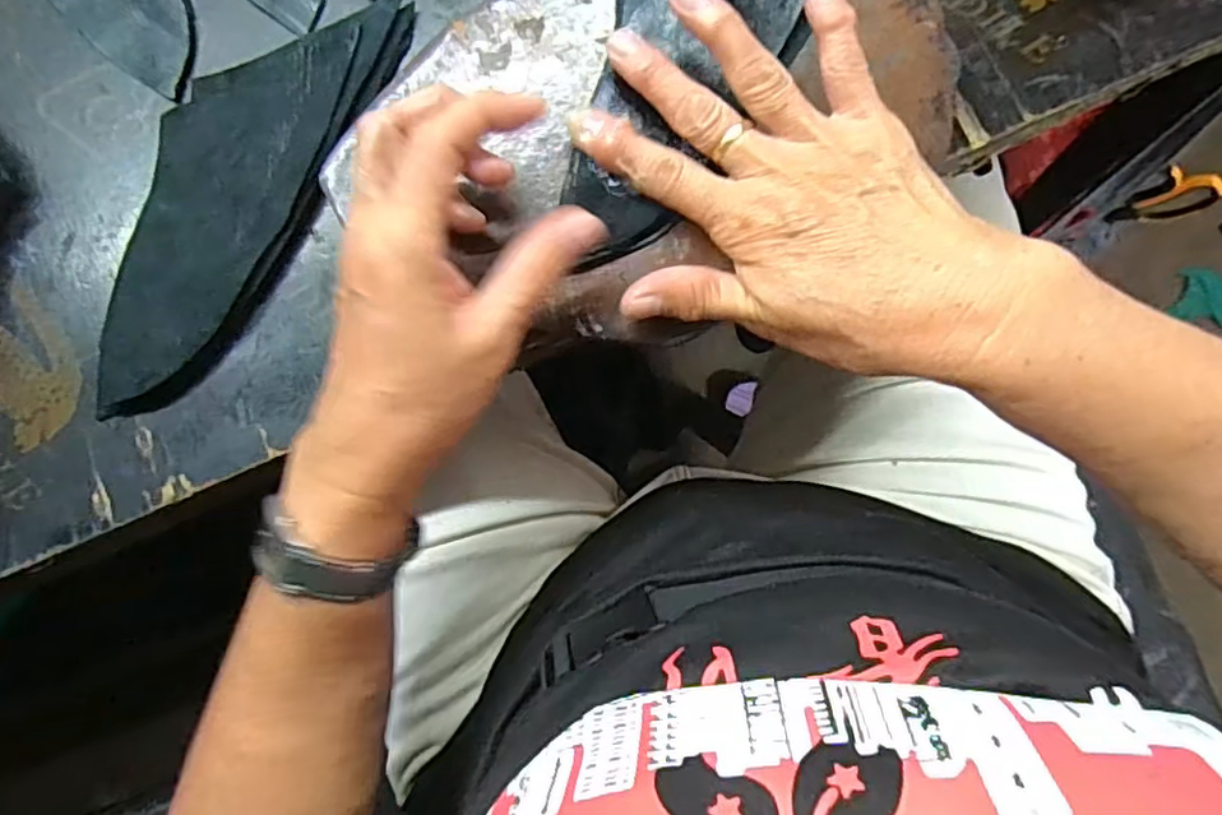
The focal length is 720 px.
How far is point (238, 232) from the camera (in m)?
0.317
